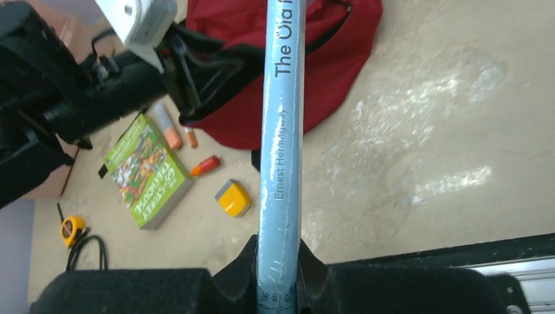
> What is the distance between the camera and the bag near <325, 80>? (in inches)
~16.9 in.
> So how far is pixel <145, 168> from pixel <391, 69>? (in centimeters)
~46.3 cm.
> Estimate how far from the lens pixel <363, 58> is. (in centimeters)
~43.0 cm.
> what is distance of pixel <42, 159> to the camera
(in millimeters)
~263 mm.
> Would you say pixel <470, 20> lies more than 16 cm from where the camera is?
Yes.
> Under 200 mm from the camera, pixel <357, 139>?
No.
